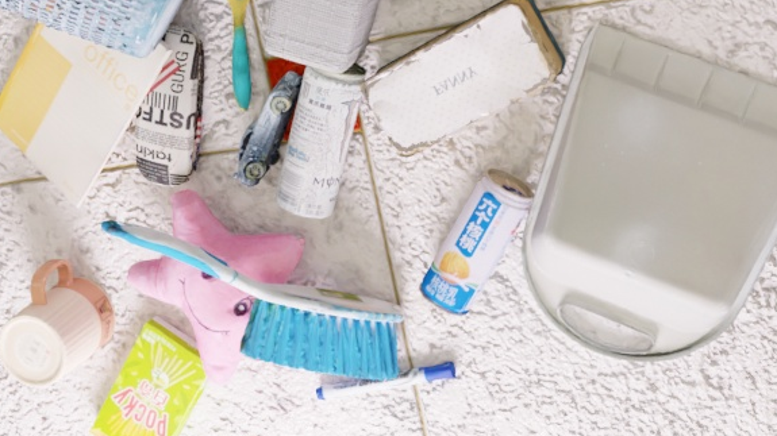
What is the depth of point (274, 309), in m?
1.128
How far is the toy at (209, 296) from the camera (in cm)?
121.9
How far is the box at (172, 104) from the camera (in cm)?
121.1
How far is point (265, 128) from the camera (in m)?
1.165
